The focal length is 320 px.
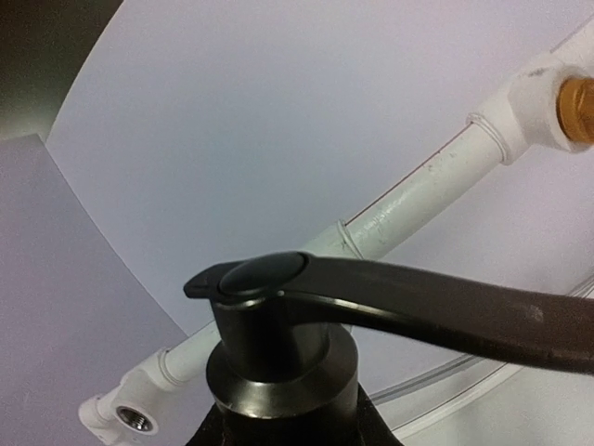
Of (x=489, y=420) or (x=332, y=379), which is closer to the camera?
(x=332, y=379)

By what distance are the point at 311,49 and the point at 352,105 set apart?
3.96 inches

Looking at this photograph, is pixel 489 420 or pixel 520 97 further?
pixel 489 420

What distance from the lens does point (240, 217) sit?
1.753ft

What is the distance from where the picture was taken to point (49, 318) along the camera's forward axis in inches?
17.98

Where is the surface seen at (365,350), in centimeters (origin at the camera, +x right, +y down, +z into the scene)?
(14.1, 24.0, 56.1)

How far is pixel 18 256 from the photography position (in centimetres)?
46.0

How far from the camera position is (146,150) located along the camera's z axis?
1.786 ft

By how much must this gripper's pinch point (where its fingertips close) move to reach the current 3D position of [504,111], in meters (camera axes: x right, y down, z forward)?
(0.097, -0.103, 0.025)

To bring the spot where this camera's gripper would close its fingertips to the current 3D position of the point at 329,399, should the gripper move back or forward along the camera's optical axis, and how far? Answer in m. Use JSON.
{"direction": "back", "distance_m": 0.036}

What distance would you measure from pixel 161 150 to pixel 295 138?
0.818 feet

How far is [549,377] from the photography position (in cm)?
30.7

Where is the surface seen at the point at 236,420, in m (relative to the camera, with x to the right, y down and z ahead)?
(-0.011, 0.041, 0.058)

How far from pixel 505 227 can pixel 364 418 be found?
1.550 feet

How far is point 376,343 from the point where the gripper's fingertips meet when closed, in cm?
50.9

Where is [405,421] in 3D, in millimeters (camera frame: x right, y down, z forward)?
(197, 338, 452)

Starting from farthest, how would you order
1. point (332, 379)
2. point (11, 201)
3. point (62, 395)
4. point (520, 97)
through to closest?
point (11, 201) > point (62, 395) > point (520, 97) > point (332, 379)

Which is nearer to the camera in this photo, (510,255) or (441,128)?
(441,128)

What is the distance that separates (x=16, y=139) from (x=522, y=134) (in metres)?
0.905

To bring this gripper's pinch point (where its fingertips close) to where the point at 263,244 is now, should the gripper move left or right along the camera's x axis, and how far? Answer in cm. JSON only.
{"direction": "left", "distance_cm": 4.8}

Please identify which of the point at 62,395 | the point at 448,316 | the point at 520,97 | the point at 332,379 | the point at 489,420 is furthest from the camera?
the point at 62,395

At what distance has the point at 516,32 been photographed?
1.031ft

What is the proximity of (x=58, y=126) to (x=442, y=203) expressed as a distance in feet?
2.621

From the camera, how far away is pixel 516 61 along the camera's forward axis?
1.083 ft

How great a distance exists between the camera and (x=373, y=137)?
43.1cm

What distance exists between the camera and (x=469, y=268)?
0.455m

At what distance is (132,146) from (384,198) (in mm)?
549
